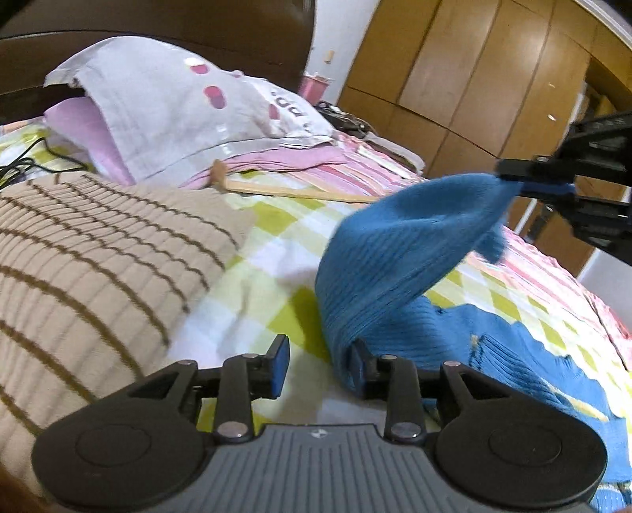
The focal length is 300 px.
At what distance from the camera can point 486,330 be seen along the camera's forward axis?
0.886 feet

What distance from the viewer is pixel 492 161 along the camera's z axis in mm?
1778

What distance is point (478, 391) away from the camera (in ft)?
0.257

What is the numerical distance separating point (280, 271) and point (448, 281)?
22.9cm

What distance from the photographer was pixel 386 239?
15.9 cm

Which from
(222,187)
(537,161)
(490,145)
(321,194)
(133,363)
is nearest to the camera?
(133,363)

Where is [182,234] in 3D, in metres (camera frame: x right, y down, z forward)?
(-0.095, -0.028, 0.190)

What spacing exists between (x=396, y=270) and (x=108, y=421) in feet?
0.470

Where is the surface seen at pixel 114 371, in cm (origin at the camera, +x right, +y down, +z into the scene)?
(-8.5, 4.1, 9.7)

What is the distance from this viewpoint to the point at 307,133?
58.8cm

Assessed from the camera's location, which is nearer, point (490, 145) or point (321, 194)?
point (321, 194)

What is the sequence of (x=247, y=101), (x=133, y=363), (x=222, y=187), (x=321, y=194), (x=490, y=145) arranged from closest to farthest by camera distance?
1. (x=133, y=363)
2. (x=222, y=187)
3. (x=247, y=101)
4. (x=321, y=194)
5. (x=490, y=145)

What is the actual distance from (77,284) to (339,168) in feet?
2.224

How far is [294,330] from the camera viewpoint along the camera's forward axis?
0.652 feet

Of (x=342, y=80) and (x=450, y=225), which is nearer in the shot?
(x=450, y=225)

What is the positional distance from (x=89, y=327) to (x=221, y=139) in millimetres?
317

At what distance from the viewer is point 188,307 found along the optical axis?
15.9 cm

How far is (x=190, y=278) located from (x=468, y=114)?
2.233m

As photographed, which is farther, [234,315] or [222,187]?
[222,187]

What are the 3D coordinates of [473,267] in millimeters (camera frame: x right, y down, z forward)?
(266, -11, 459)

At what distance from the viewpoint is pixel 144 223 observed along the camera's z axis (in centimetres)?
18.1

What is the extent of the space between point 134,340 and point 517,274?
0.695 metres

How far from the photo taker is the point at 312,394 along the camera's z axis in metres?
0.164
